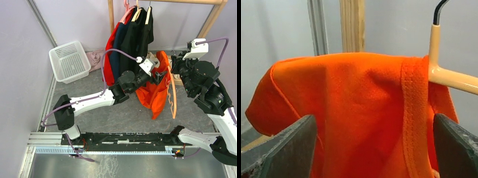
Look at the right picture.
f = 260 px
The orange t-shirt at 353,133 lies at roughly 17.5 cm from the camera.
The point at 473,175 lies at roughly 8.3 cm from the camera.
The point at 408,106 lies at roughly 13.8 cm from the camera.
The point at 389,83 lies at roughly 14.0 cm from the camera.
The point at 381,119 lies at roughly 16.3 cm from the camera.
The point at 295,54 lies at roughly 76.9 cm from the camera.
